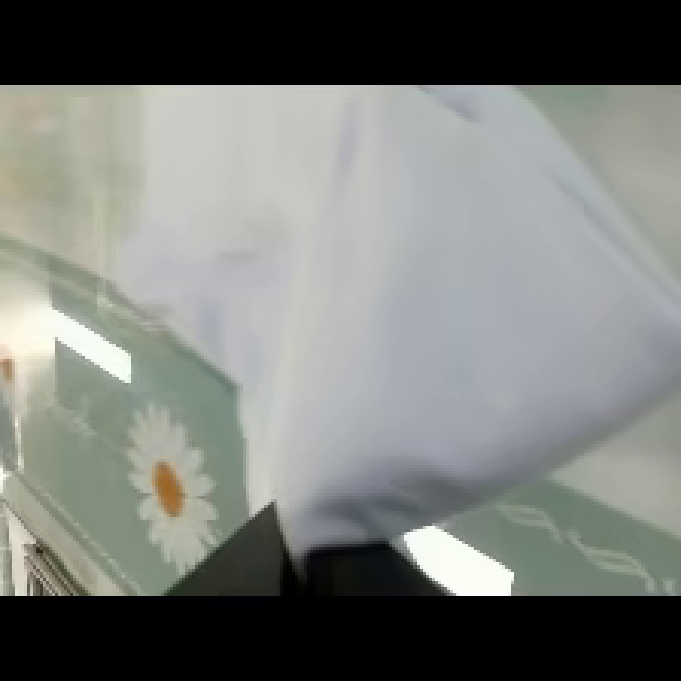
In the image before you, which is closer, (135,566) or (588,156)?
(588,156)

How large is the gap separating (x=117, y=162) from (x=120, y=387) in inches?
6.75

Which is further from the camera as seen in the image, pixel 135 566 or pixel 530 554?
pixel 135 566

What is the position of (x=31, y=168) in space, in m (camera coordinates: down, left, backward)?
(-0.180, 0.226, -0.599)

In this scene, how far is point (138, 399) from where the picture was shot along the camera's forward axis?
1.725 ft

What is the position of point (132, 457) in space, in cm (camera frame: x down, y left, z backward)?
(6.3, 13.0, -55.2)

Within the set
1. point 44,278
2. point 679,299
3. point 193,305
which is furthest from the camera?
point 44,278

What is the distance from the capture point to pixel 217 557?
150 millimetres

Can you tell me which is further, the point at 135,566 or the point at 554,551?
the point at 135,566

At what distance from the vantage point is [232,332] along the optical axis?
0.405 m

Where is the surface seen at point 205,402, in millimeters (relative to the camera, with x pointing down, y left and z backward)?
(16, 58, -447)

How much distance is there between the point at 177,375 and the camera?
18.48 inches

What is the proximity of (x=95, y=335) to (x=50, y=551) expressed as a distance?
0.287 metres

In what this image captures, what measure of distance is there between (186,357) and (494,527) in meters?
0.238

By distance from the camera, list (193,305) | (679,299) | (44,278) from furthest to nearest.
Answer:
(44,278), (193,305), (679,299)

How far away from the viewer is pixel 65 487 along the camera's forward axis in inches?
26.96

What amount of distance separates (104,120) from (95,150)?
0.029 metres

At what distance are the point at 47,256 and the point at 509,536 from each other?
482 millimetres

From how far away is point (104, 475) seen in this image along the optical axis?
0.602 metres

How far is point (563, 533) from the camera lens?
26.2 centimetres

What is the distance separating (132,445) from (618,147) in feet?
1.383

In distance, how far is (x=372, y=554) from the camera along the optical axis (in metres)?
0.149

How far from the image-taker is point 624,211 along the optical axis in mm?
218
